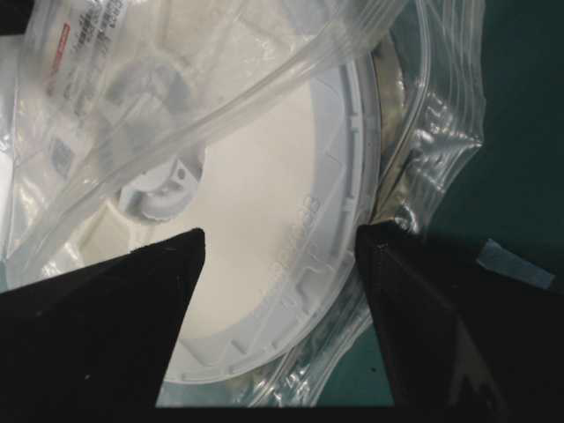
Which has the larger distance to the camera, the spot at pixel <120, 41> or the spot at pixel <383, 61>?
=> spot at pixel <120, 41>
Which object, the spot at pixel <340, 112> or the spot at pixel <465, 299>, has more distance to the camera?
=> spot at pixel <340, 112>
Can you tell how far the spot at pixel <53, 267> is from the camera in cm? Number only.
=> 26.0
